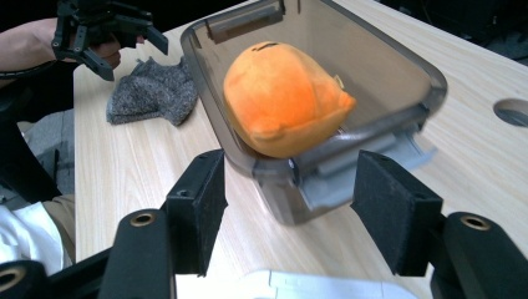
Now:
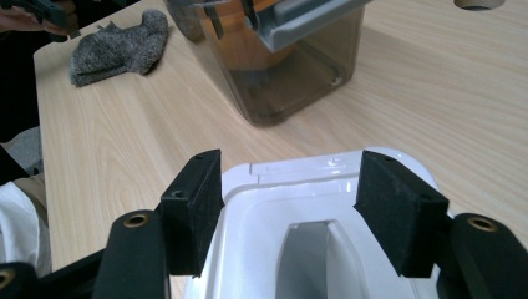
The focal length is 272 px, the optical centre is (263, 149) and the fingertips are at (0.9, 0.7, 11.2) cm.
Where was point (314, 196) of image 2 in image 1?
out of view
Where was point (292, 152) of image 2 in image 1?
[310, 262]
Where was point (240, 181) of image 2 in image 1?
[259, 291]
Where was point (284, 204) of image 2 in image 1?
out of view
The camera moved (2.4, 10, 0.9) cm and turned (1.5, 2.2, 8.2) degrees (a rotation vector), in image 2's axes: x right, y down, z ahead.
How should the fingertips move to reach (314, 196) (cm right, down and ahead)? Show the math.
Match in image 1: out of view, so can't triangulate
Depth ≈ 19.8 cm
Right of the camera = (x - centre x) * depth / focal length = (314 - 263) * 19.8 / 272 = 3.7 cm
Down from the camera = (y - centre y) * depth / focal length = (196 - 149) * 19.8 / 272 = 3.4 cm
From the fingertips = (right, down, depth) - fingertips = (3.7, 3.4, 19.8) - (0.9, 0.7, 11.2) = (2.8, 2.7, 8.6) cm
If I closed now, would that point be between the fingertips? no
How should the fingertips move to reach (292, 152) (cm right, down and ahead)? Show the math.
Match in image 1: (310, 262)
Lens distortion: small
With the camera's turn undone = (310, 262) rotated by (-1.5, -2.2, -8.2) degrees = (316, 262)
Parallax in y = 262 - 152 = 110 px
Pixels from centre = 262 - 149 = 113 px
Depth = (focal length * move down - pixels from centre * move ahead) / parallax = (272 * 10 - 113 * 0.9) / 110 = (2720 - 101.7) / 110 = 2618.3 / 110 = 23.8 cm
Right of the camera = (x - centre x) * depth / focal length = (292 - 263) * 23.8 / 272 = 2.5 cm
Down from the camera = (y - centre y) * depth / focal length = (152 - 149) * 23.8 / 272 = 0.3 cm
From the fingertips = (right, down, depth) - fingertips = (2.5, 0.3, 23.8) - (0.9, 0.7, 11.2) = (1.6, -0.4, 12.6) cm
If I closed now, would that point be between the fingertips? no
